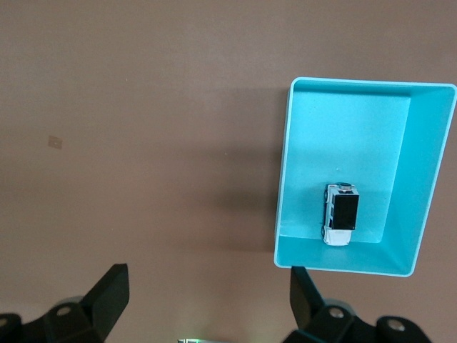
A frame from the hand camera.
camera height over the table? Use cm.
It's 53.4 cm up.

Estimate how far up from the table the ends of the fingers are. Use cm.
The drop is 39.0 cm.

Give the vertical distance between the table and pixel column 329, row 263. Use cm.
Its height is 8.5 cm.

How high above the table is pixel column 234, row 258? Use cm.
Its height is 0.0 cm.

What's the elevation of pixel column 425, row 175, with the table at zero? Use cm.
Its height is 8.1 cm.

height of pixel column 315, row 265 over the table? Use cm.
Its height is 9.4 cm.

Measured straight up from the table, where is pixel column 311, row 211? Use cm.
Its height is 0.0 cm.

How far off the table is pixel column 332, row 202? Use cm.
Its height is 4.3 cm.

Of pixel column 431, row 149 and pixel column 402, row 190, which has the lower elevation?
Pixel column 402, row 190 is lower.

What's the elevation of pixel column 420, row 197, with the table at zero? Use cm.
Its height is 7.9 cm.

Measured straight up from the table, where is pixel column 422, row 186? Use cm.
It's 7.7 cm up.

